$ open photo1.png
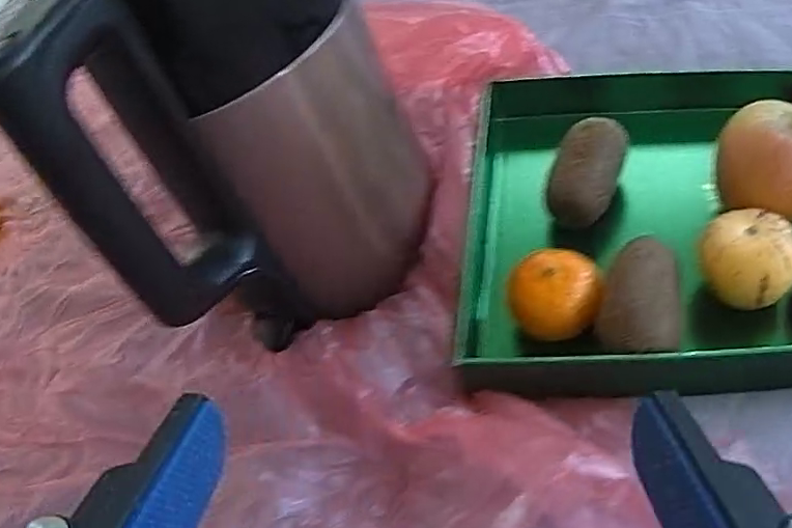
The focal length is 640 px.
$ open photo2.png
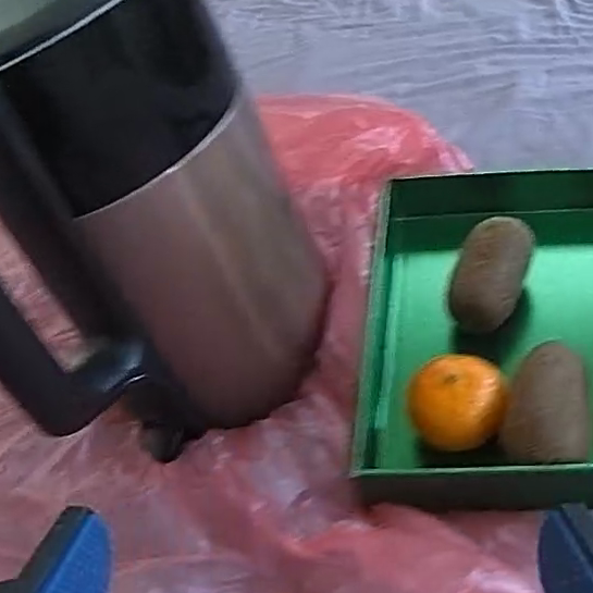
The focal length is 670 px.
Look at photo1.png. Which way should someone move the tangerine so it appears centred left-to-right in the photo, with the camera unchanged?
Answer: Left
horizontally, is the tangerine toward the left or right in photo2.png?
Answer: Right
